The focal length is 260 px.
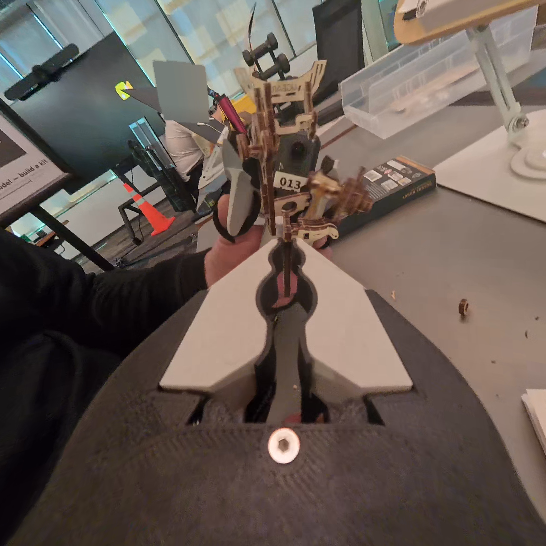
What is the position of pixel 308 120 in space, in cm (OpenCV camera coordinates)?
(2.3, -9.6, 16.0)

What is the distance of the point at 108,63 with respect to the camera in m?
2.793

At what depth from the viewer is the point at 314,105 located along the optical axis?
1.072 meters

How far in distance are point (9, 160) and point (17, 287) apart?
0.501 m

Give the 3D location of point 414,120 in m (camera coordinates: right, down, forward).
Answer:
(0.274, -0.294, 0.475)

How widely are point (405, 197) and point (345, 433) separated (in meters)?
0.338

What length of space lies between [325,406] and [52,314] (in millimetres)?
316

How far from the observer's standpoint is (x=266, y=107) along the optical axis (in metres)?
0.142

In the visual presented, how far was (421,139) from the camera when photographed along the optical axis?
0.424m

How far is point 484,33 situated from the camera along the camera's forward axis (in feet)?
0.748

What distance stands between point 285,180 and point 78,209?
198.74 inches

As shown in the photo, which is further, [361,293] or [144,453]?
[361,293]

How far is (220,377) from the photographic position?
2.65 inches

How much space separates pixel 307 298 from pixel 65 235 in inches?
30.95

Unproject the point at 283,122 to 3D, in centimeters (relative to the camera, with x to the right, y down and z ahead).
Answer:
(0.9, -10.7, 18.2)

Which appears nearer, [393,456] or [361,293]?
[393,456]

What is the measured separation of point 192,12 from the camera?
3764mm

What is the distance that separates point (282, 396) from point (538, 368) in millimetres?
181

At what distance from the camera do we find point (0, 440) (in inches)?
8.12

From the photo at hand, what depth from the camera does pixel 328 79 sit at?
58.65 inches
